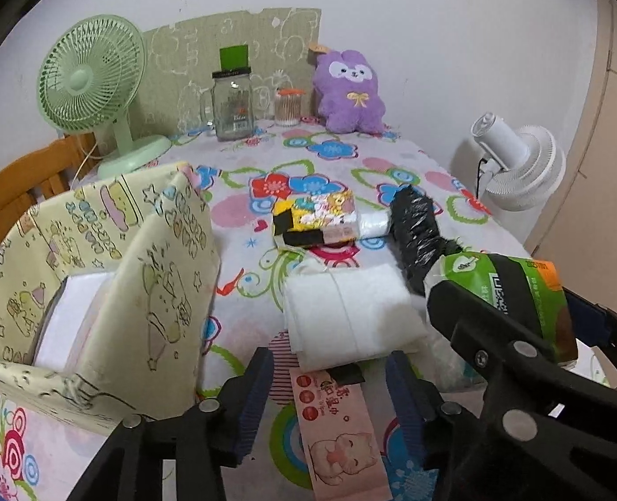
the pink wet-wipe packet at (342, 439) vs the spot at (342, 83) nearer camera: pink wet-wipe packet at (342, 439)
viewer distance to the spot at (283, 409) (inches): 5.4
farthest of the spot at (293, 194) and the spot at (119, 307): spot at (293, 194)
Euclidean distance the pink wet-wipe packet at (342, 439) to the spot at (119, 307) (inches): 5.0
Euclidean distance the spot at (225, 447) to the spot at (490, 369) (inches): 2.9
